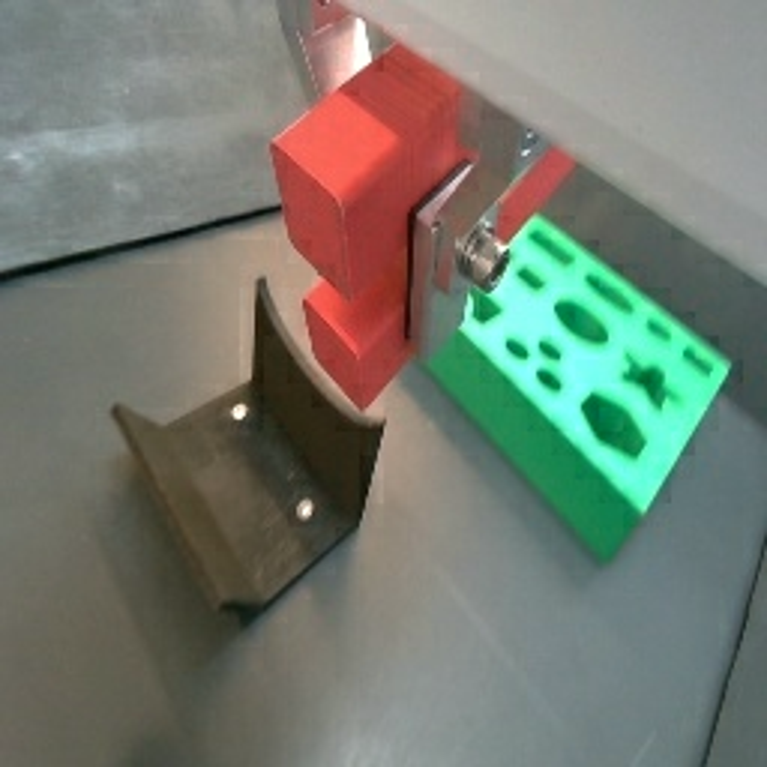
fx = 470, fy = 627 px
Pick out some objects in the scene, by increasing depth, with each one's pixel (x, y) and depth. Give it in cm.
- black curved bracket: [262, 480], 30.5 cm
- green block with holes: [582, 382], 37.3 cm

